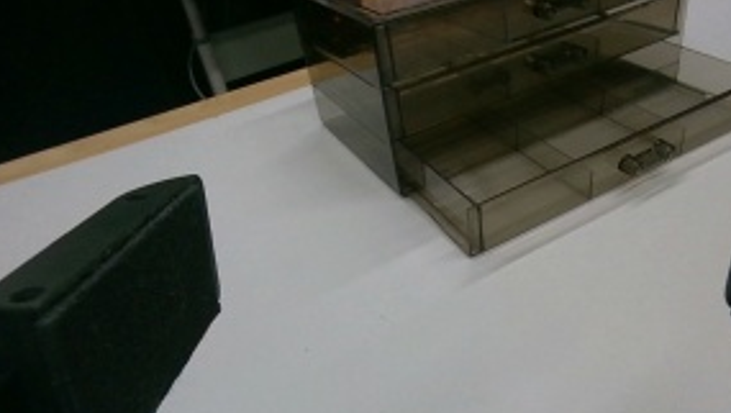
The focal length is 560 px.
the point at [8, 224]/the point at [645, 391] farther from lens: point at [8, 224]
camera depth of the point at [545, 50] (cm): 33.1
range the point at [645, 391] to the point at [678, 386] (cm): 1.3
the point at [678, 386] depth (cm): 19.7
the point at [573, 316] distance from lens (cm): 23.7
